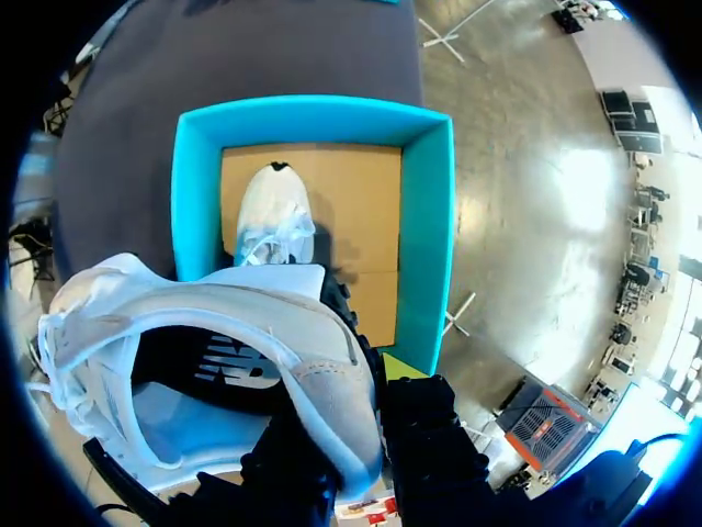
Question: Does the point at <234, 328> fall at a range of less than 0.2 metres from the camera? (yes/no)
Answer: yes

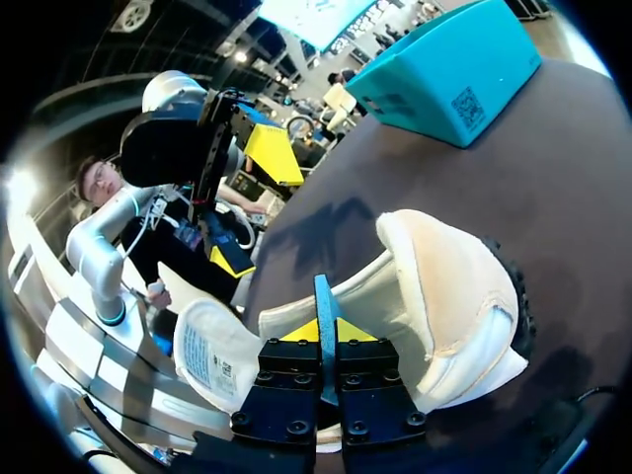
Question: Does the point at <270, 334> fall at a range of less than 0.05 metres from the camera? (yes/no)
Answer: no

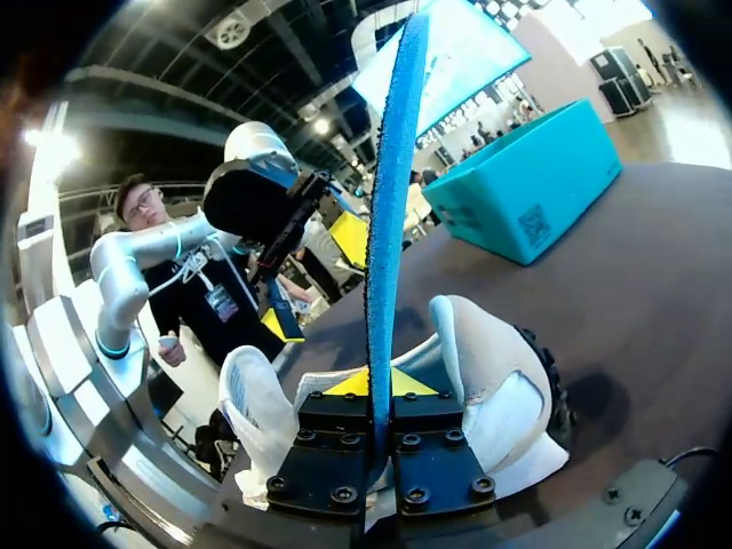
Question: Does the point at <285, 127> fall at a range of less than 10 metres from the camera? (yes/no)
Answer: yes

